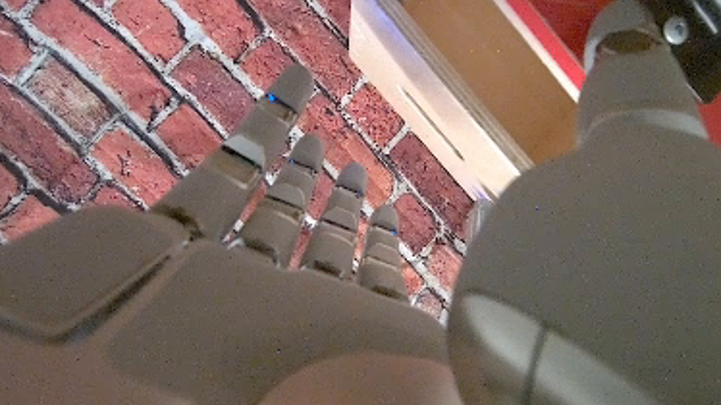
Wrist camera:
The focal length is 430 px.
Input: What depth would a depth sensor at the camera report for the spot at pixel (147, 186)?
Output: approx. 60.3 cm
Input: Depth reading at the spot at pixel (2, 226)?
Output: approx. 58.5 cm
Input: please estimate depth for the spot at pixel (22, 137)
Output: approx. 57.5 cm
Input: Find the distance between the spot at pixel (718, 373) and the camera.
Output: approx. 3.9 cm
Input: I'm trying to tell which is farther from the camera, the spot at pixel (222, 81) or the spot at pixel (627, 78).
Output: the spot at pixel (222, 81)
Input: Guess how far the spot at pixel (14, 166) is from the lens.
Output: approx. 57.9 cm
Input: Estimate, in the real 3D scene, the distance from the spot at pixel (2, 226) to the spot at pixel (147, 186).
Output: approx. 17.9 cm
Input: Give the 3D distance separating the spot at pixel (222, 81) and the spot at pixel (14, 166).
Output: approx. 28.0 cm
